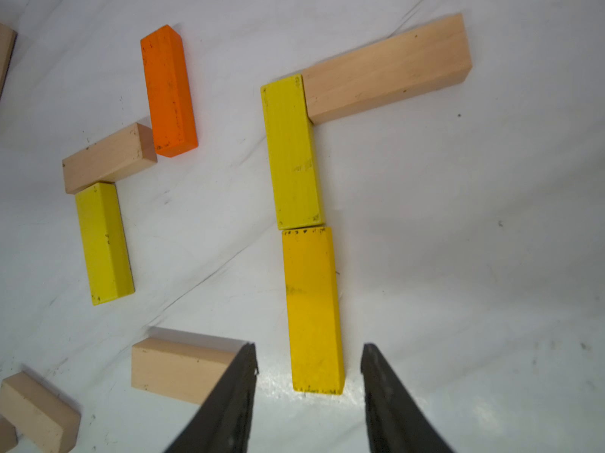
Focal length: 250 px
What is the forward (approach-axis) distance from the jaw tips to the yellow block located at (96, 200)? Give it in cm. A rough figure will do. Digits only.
12
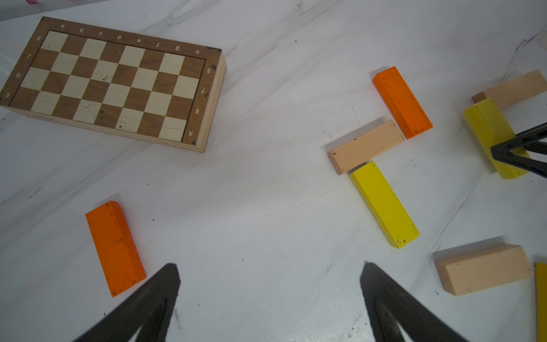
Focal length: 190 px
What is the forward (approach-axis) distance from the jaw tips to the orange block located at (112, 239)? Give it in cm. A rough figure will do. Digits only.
9
